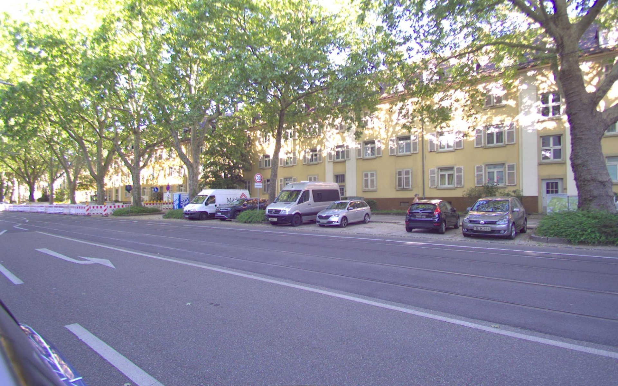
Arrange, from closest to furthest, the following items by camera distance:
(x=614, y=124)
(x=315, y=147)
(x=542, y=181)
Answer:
(x=614, y=124) → (x=542, y=181) → (x=315, y=147)

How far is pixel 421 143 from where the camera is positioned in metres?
27.2

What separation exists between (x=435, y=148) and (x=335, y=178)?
10.0 metres

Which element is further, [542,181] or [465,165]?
[465,165]

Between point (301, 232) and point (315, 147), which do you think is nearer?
point (301, 232)

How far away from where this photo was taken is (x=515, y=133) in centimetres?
2301

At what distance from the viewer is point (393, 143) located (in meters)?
28.7

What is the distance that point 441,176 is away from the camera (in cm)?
2668

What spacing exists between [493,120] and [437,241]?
681 inches

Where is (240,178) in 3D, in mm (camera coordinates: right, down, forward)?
(-7840, -1628, 39288)

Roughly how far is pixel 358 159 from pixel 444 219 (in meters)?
17.6

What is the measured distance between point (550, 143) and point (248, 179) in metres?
31.2

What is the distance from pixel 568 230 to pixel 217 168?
35.4 meters

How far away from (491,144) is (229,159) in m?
26.7

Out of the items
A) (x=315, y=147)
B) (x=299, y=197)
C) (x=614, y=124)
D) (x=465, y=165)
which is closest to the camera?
(x=614, y=124)

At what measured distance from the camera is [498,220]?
11.8 m

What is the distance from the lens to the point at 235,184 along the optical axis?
38.2 m

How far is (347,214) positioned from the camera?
17812 millimetres

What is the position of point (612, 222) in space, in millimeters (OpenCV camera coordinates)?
(9880, 950, 10305)

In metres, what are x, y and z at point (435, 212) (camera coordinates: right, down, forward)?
(5.61, 0.86, 13.75)

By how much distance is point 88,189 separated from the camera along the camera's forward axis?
6686 cm

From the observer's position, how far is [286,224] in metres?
18.1
